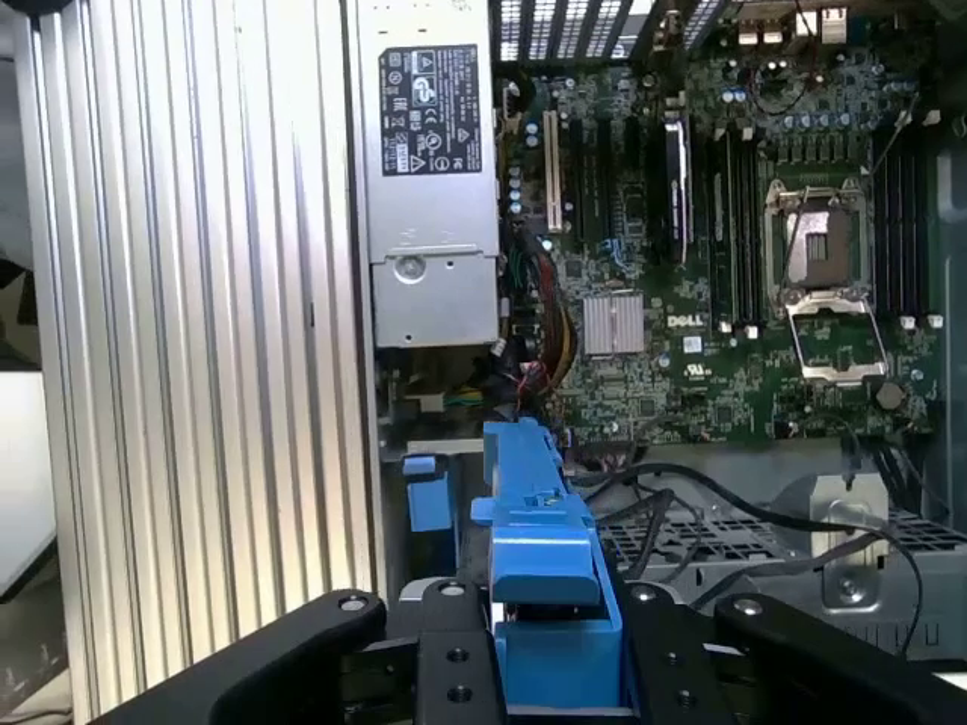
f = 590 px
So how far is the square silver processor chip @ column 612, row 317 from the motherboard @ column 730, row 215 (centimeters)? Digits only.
11.7
